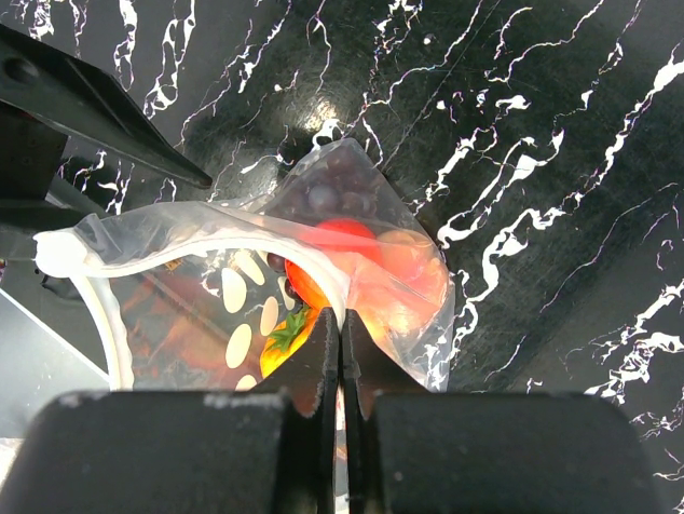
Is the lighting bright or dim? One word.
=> Bright
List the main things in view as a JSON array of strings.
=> ["black gripper", "clear bag with white rim", "colorful fruit-like items", "black marbled surface"]
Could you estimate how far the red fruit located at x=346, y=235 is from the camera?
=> The image puts the red fruit located at x=346, y=235 at a depth of 26.9 cm.
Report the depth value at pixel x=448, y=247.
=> In this image, the depth of pixel x=448, y=247 is roughly 34.8 cm.
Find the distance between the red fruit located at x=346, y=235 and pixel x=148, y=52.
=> The 3D distance between the red fruit located at x=346, y=235 and pixel x=148, y=52 comes to 27.0 cm.
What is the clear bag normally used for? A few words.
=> Holding or storing items
